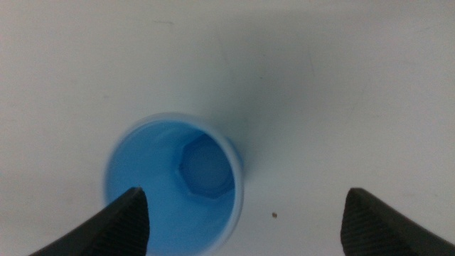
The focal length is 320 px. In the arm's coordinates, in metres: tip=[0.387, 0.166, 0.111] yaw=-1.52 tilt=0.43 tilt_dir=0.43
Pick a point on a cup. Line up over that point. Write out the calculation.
Cup: at (178, 186)
Spot straight below the gripper: (261, 183)
Gap right in the picture ≈ -0.058 m
Gap up in the picture ≈ -0.003 m
Picture right, in the arm's axes = (cos(yaw), sin(yaw)) = (cos(-1.52), sin(-1.52)) = (0.051, -0.999)
Picture up, in the arm's axes = (-sin(yaw), cos(yaw)) = (0.999, 0.051)
Move = gap right × picture right + gap up × picture up = -0.058 × (0.051, -0.999) + (-0.003) × (0.999, 0.051) = (-0.006, 0.058) m
New position = tip + move = (0.387, 0.166) + (-0.006, 0.058) = (0.381, 0.224) m
Distance to move = √((-0.006)² + 0.058²) = 0.058 m
Lined up already (within 0.02 m)? 0.058 ≥ 0.02, so no
